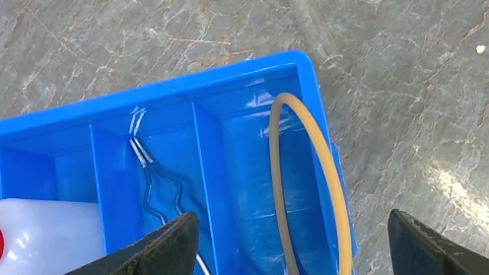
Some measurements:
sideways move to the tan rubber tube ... Left by 0.005 m.
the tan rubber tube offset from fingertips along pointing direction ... 0.118 m.
